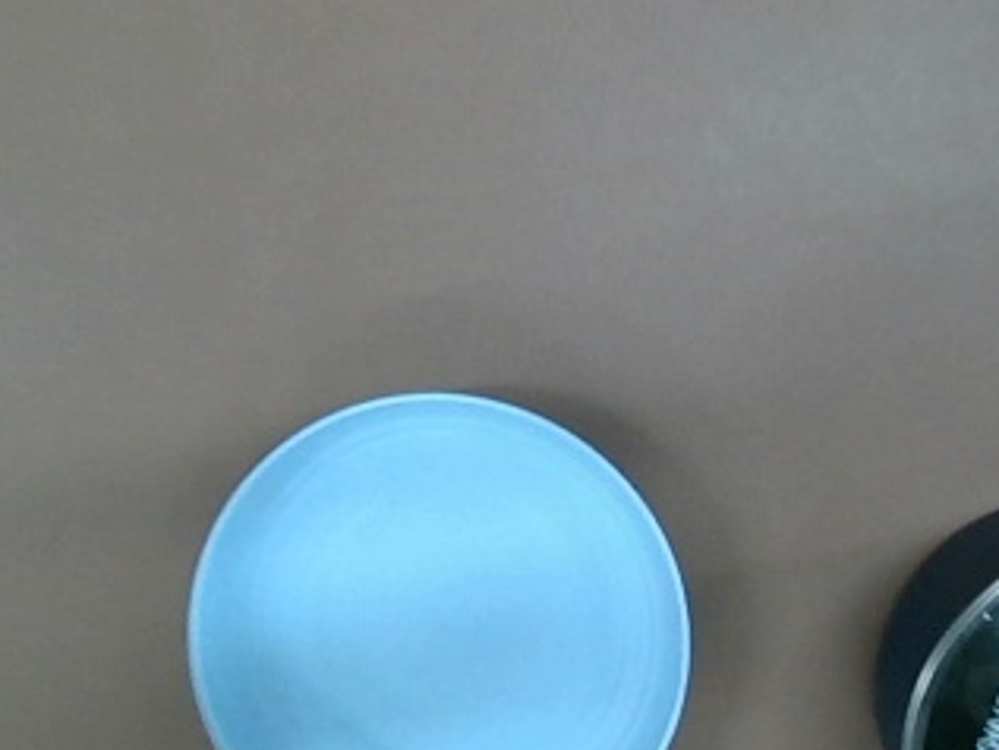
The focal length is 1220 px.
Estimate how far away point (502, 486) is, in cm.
49.1
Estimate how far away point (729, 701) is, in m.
0.50
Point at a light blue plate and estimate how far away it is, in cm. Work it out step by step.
Pixel: (442, 628)
Opposite edges: (190, 639), (688, 639)
Size in the image = 688 - 190 = 498 px
Real size ~ 19.5 cm
Depth = focal length * real size / size in the image = 1220 * 19.5 / 498 = 47.8 cm
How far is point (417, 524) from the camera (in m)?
0.49
